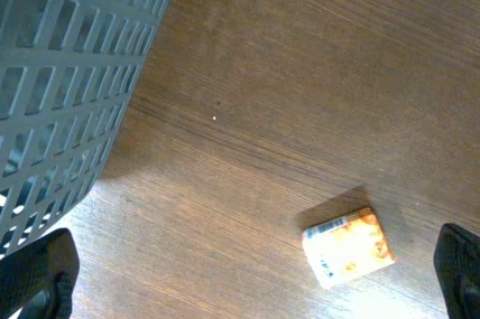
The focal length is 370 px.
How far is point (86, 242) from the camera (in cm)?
39.9
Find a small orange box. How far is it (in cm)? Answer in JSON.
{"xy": [349, 247], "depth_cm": 35.0}
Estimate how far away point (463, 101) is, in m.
0.351
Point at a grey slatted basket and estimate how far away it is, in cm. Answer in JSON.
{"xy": [22, 62], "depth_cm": 16.3}
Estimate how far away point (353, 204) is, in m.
0.370
